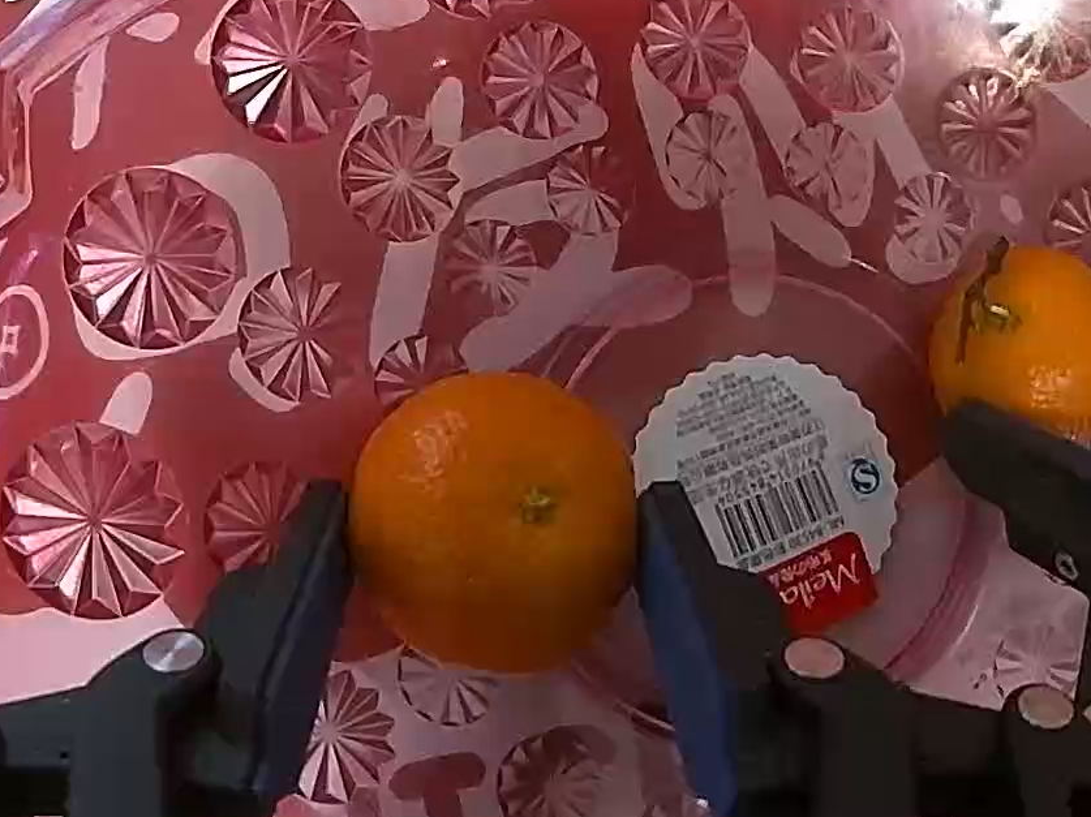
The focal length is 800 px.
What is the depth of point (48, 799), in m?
0.062
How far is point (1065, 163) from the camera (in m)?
0.138
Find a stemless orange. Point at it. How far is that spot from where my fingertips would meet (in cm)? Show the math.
Where the fingertips would meet: pixel (480, 511), depth ≈ 13.1 cm
Stemless orange: pixel (495, 521), depth ≈ 10.4 cm
Ahead = object depth − fingertip depth = 10.4 − 13.1 = -2.7 cm
Right of the fingertips ≈ 0.2 cm
Down from the fingertips ≈ -0.6 cm
Distance = √(ahead² + right² + down²) = √((-2.7)² + 0.2² + (-0.6)²) = 2.8 cm
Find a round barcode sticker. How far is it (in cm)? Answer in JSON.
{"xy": [777, 464], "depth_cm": 14.1}
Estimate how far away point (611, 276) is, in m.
0.161
